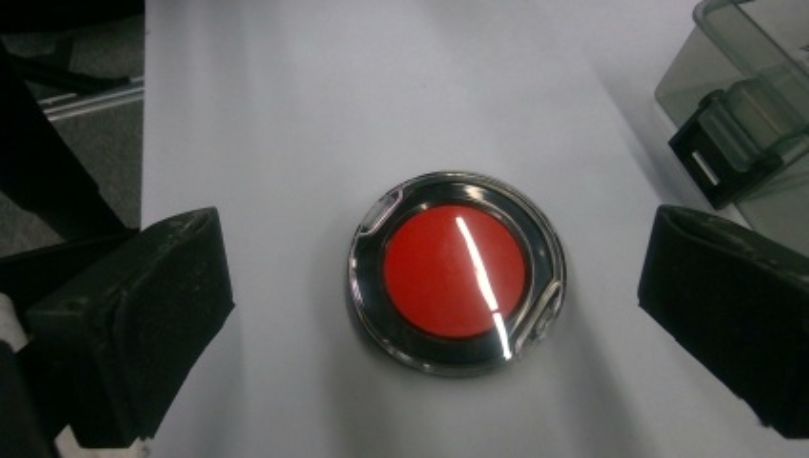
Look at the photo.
The red disc: how wide, in centimeters? Just the number. 4.0
